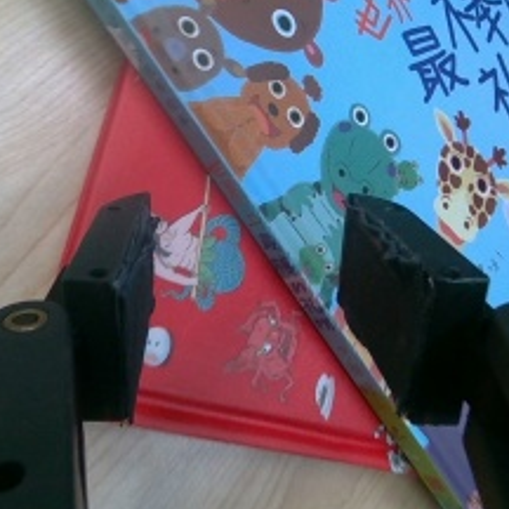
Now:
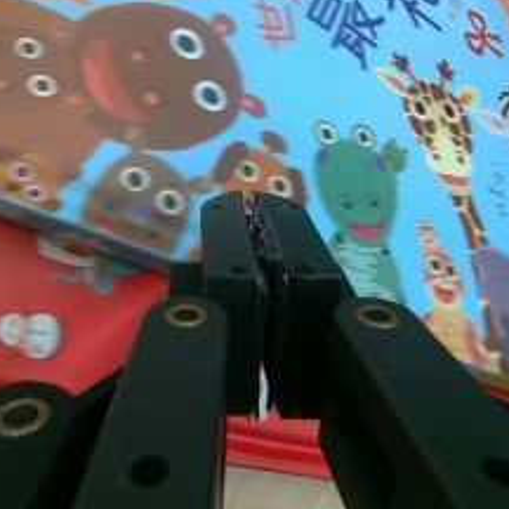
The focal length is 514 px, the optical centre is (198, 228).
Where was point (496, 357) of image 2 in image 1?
out of view
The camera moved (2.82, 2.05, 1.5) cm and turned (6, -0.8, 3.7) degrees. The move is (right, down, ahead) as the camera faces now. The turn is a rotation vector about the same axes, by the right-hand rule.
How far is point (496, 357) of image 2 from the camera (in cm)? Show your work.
Same point in image 1: out of view, so can't triangulate
Estimated depth: about 14.9 cm
